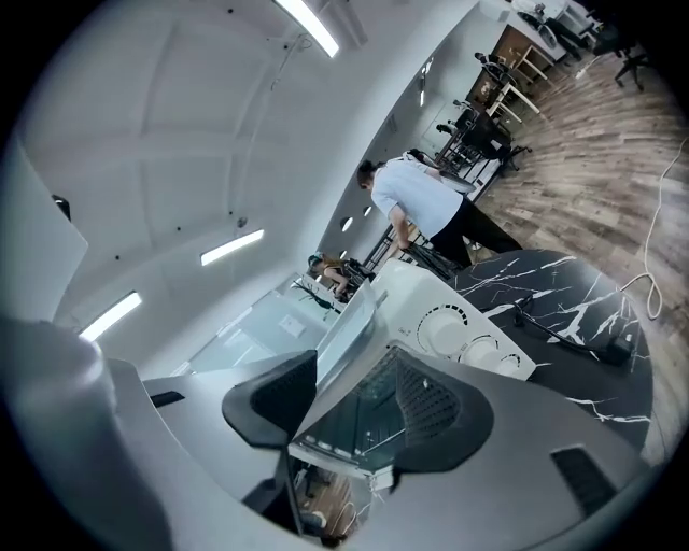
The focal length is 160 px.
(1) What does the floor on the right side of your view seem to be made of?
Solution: Wood or wood-look planks
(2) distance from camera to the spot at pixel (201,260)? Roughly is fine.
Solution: 1.8 m
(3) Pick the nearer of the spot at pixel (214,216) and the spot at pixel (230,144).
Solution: the spot at pixel (230,144)
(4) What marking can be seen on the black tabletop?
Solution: It has white, marble-like veins running across it.
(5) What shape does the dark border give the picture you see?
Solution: A rounded, fisheye-like shape
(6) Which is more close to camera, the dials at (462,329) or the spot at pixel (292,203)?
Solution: the dials at (462,329)
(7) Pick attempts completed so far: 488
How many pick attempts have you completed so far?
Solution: 488 pick attempts
